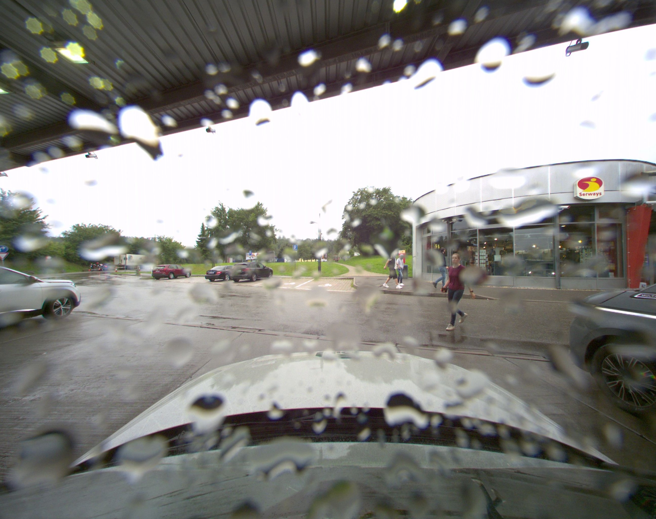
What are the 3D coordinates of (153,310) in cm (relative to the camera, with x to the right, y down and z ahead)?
(-570, 165, 780)

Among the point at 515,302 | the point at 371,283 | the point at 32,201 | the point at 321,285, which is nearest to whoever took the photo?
the point at 515,302

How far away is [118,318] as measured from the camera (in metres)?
6.69

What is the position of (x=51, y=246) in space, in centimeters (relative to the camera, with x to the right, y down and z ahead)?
(-5463, -218, 4767)

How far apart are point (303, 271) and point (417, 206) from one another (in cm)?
1510

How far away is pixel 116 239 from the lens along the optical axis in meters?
61.8

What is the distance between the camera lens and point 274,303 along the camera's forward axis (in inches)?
355

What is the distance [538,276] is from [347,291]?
28.7ft

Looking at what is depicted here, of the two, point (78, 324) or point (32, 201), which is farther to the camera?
point (32, 201)

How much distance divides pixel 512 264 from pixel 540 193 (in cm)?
338

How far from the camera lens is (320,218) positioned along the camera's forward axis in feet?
77.2

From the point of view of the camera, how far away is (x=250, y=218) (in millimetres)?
49598

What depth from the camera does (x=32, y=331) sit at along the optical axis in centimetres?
567

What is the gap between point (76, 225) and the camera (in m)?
62.2

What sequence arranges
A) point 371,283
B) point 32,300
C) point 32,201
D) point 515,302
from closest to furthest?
point 32,300
point 515,302
point 371,283
point 32,201

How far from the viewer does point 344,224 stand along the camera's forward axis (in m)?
44.7

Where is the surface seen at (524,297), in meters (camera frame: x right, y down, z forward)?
(7.18, 1.46, 9.17)

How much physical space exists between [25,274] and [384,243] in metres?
40.9

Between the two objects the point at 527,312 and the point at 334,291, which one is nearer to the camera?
the point at 527,312

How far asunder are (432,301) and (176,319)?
805 centimetres

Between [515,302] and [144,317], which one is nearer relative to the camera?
[144,317]

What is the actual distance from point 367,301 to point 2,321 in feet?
30.8

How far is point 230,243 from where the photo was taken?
54.7m
